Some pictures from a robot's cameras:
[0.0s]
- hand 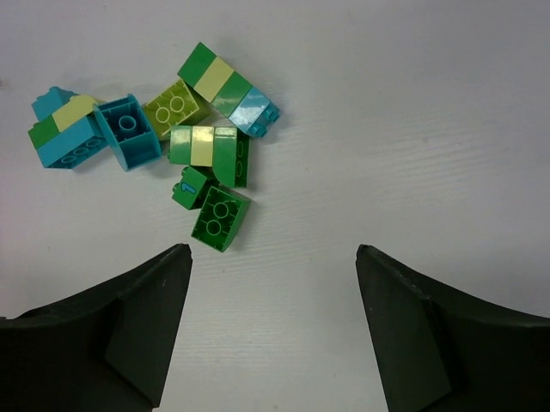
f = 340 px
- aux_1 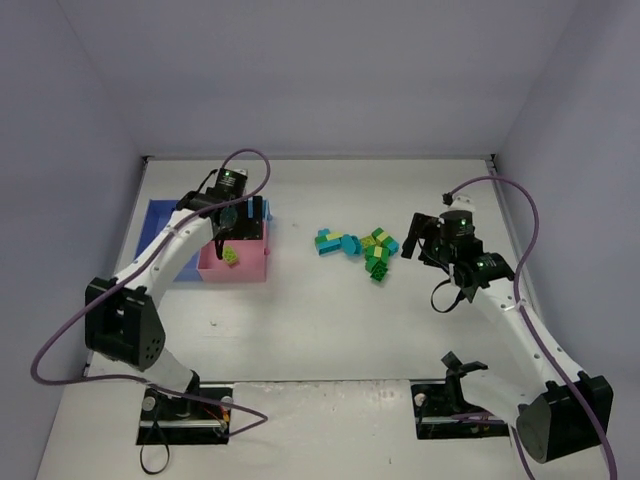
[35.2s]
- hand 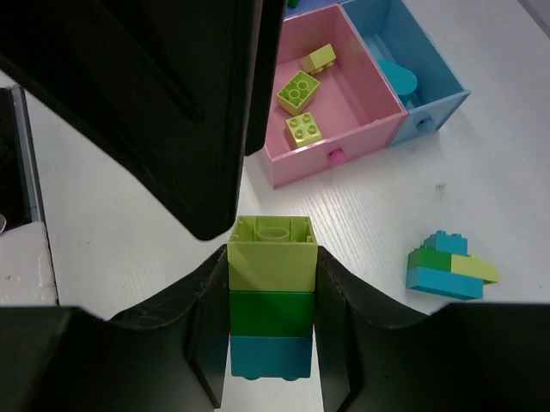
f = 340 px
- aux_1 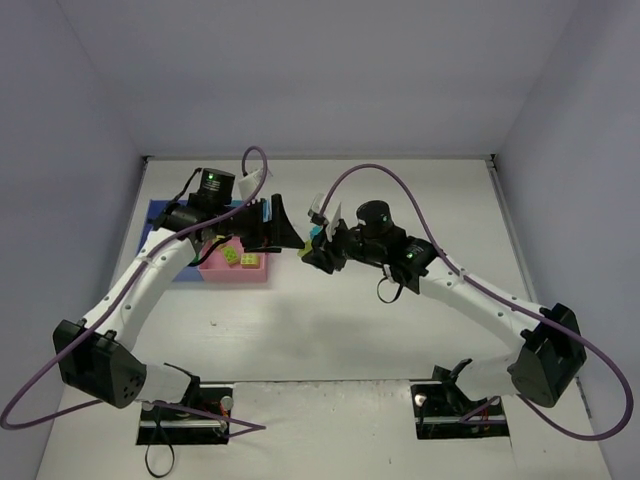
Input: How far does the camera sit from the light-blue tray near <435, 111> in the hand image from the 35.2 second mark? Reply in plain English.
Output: 35.7 cm from the camera.
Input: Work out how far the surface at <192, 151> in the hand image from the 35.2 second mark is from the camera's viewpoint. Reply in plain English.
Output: I'd say 8.5 cm.
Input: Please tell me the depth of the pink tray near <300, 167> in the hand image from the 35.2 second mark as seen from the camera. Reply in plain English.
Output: About 36.3 cm.
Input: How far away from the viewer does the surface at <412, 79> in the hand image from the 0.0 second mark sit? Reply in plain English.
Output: I'd say 25.6 cm.
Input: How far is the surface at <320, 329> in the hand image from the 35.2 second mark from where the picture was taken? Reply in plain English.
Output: Around 11.0 cm.
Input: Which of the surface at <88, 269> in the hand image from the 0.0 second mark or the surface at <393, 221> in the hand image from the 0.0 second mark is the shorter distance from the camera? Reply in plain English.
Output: Looks like the surface at <393, 221> in the hand image from the 0.0 second mark.
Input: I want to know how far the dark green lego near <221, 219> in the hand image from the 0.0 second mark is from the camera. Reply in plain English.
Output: It's roughly 28.0 cm from the lens.
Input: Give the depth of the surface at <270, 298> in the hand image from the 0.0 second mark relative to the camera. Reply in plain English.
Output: It's about 29.3 cm away.
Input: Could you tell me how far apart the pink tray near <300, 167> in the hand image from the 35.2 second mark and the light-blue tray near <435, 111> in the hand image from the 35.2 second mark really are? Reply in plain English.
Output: Somewhere around 15.5 cm.
